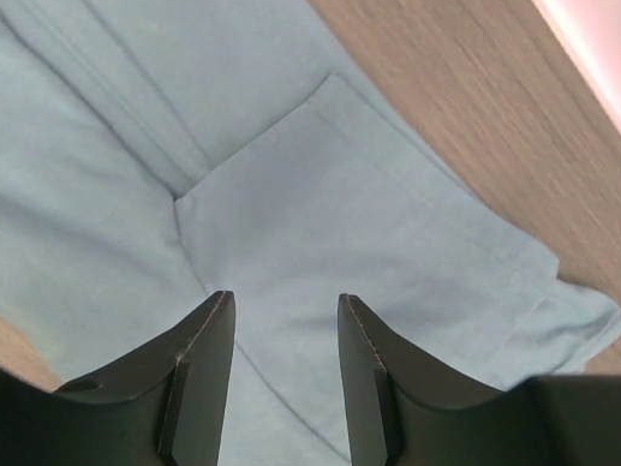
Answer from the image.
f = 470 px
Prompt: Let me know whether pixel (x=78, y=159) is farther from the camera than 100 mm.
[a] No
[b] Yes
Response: [b]

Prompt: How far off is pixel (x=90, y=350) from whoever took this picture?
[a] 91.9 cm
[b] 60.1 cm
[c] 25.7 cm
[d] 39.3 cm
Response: [c]

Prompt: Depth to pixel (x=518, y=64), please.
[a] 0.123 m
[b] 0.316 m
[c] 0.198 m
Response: [b]

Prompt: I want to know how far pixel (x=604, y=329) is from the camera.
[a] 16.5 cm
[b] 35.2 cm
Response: [b]

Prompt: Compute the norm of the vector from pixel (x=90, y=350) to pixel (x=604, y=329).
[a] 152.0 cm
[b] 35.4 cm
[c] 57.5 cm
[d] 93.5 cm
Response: [b]

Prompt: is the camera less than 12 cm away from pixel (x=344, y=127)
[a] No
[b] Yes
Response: [a]

